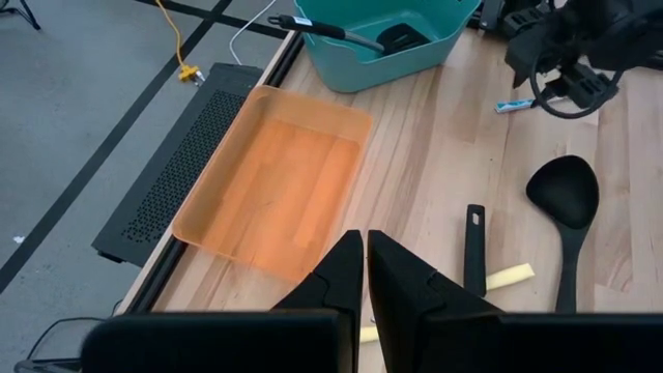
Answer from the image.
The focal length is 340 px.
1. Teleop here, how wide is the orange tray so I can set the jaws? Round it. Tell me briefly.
0.20 meters, roughly.
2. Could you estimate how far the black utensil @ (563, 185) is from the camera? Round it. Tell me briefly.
Around 0.45 meters.
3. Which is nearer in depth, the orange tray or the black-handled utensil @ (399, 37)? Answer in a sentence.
That's the orange tray.
